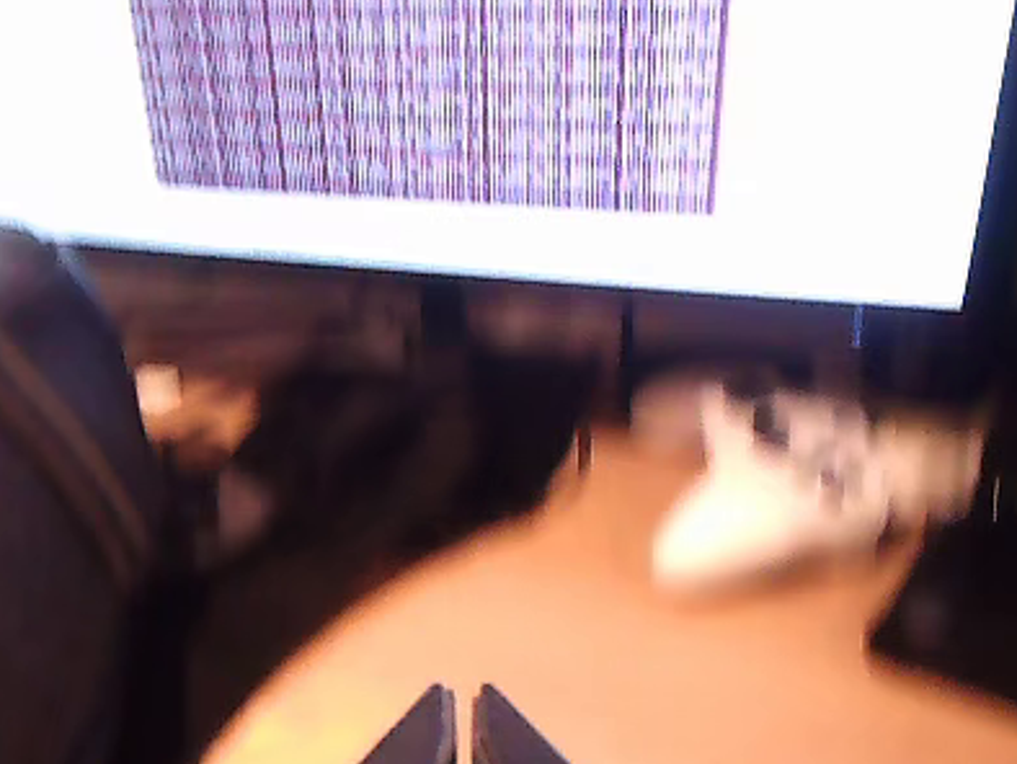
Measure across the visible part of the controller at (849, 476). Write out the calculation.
Physical span ≈ 13.3 cm
Opposite edges: (691, 486), (980, 469)
Span in pixels = √((980 − 691)² + (486 − 469)²) = 289 px
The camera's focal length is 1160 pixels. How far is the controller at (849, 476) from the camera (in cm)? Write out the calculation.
Distance from the camera = focal length × physical span ÷ span in pixels = 1160 × 13.3 ÷ 289 = 53.4 cm
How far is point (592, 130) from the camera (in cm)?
49.5
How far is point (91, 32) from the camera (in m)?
0.552
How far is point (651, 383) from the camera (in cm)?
62.4
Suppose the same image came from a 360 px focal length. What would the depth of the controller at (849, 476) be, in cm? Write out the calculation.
Distance from the camera = focal length × physical span ÷ span in pixels = 360 × 13.3 ÷ 289 = 16.6 cm
